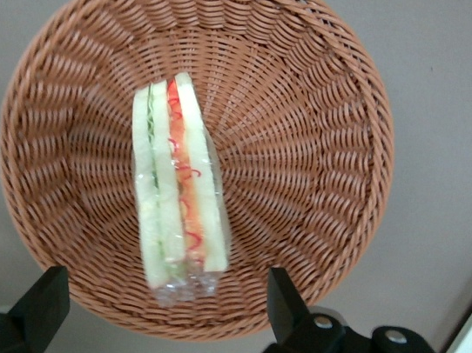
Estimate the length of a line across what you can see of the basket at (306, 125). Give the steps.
True size ≈ 29.1 cm
Edges: (20, 236), (370, 61)
Size in the image = √((370 − 20)² + (236 − 61)²) = 391 px
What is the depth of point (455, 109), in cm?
29.4
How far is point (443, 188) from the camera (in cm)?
31.0
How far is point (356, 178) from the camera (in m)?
0.260
